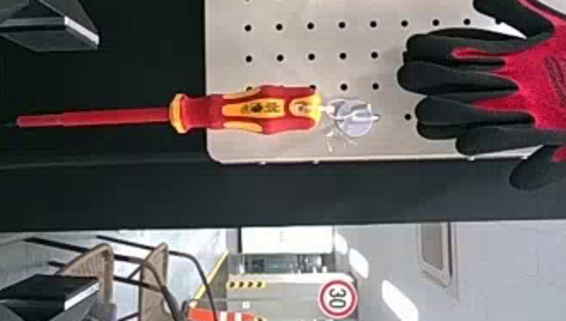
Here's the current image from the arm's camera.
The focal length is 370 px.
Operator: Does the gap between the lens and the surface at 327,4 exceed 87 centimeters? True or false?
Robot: false
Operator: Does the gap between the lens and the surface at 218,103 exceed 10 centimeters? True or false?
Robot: true
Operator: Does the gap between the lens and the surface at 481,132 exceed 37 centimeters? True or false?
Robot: false
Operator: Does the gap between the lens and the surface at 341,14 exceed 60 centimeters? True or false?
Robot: false
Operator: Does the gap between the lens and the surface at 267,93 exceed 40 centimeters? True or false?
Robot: false
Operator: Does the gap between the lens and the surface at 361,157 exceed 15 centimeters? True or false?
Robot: true
